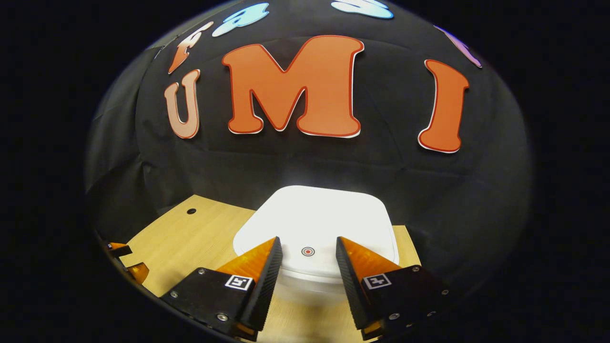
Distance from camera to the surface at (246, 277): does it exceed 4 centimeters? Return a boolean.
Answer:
true
